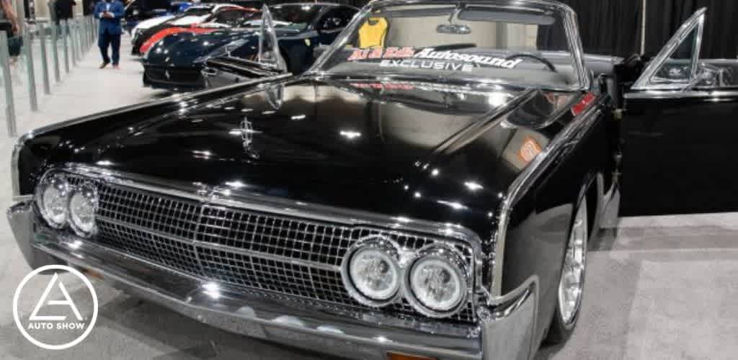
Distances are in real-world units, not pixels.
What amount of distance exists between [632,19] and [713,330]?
7.59m

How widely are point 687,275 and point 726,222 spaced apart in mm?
974

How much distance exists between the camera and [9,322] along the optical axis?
2707 millimetres

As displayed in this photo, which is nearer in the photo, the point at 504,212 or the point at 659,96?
the point at 504,212

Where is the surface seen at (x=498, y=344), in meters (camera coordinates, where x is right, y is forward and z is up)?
(0.30, 1.63, -0.38)

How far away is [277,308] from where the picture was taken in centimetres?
183

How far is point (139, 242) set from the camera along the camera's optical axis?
212cm

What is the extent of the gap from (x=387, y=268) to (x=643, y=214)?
1.83m

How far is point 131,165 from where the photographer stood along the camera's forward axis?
6.81 feet

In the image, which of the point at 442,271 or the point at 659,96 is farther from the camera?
the point at 659,96

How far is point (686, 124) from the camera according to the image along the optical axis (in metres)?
2.99

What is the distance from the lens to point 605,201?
3.10 m

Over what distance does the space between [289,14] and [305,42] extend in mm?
856

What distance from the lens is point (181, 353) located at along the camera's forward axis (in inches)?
96.3

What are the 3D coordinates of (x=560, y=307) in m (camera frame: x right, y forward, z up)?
(0.66, 2.41, -0.44)

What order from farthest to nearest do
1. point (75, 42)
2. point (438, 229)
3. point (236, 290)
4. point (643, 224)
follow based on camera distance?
point (75, 42)
point (643, 224)
point (236, 290)
point (438, 229)

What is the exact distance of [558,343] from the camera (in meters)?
2.54

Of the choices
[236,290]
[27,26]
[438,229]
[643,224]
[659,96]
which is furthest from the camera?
[27,26]

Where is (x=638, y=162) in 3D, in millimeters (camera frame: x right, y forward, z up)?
(1168, 3053, 76)

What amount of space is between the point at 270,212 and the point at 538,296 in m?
0.72

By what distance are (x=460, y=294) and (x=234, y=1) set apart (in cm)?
1411

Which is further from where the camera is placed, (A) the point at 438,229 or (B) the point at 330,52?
(B) the point at 330,52

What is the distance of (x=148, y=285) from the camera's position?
6.63 ft
